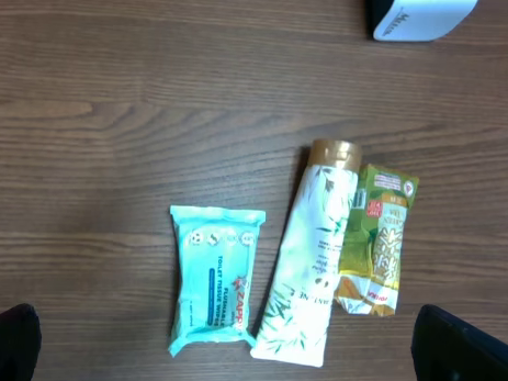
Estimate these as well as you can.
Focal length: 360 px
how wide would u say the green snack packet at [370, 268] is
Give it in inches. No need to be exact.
2 in or so.

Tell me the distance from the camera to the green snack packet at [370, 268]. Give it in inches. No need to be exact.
13 in, roughly.

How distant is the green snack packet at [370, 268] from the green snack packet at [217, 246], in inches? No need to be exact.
It comes to 5 in.

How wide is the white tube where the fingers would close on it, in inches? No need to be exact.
2 in wide.

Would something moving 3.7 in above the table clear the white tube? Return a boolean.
True

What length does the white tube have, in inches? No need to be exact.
I make the white tube about 8 in.

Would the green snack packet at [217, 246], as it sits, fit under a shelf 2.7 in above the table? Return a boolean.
True

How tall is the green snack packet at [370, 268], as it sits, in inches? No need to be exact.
I'd say 2 in.

